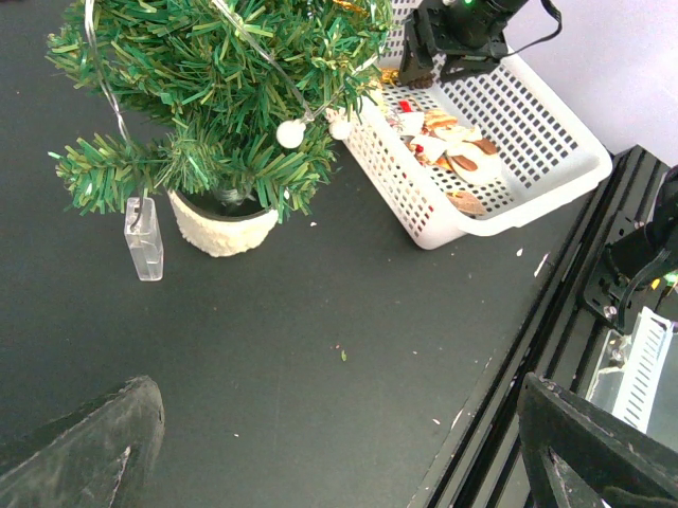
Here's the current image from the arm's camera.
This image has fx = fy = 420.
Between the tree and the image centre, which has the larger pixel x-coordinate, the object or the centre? the centre
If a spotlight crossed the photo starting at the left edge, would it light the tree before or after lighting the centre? before
